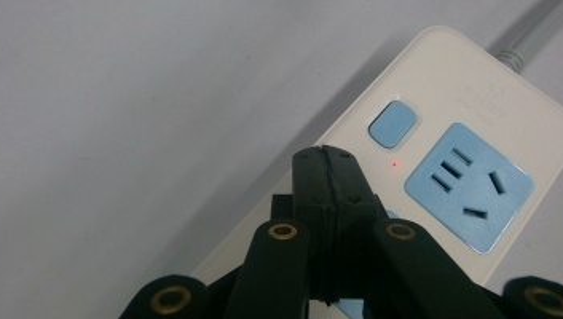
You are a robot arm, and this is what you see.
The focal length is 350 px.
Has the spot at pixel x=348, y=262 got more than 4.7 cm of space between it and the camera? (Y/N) Y
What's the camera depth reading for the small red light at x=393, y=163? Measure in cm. 11.8
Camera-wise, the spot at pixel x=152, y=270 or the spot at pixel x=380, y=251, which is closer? spot at pixel x=380, y=251
